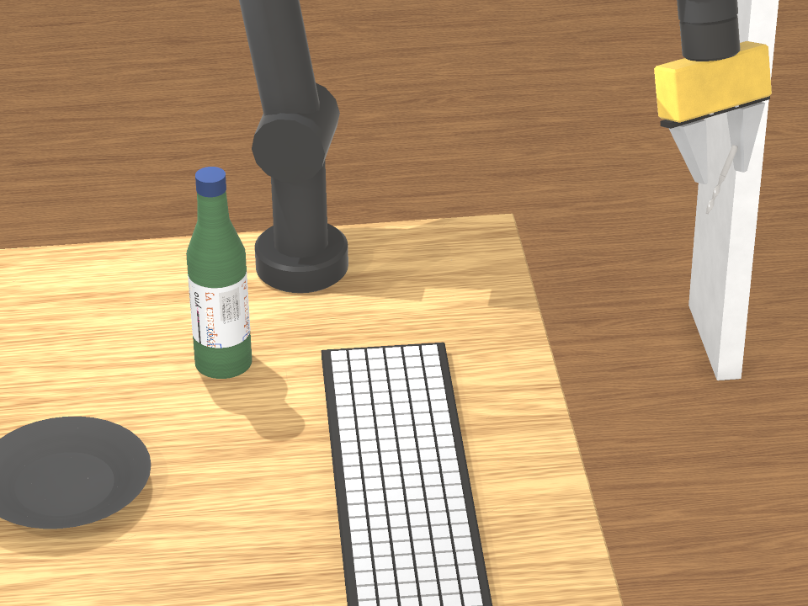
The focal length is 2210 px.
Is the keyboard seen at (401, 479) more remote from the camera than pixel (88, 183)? no
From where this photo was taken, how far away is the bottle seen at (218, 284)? 7.3 ft
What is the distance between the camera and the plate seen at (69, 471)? 7.1 ft
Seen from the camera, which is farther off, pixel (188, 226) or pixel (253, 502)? pixel (188, 226)
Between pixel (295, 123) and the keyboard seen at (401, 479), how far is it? 1.3 ft
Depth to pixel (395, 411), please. 7.3 ft
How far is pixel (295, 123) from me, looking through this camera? 7.5 ft
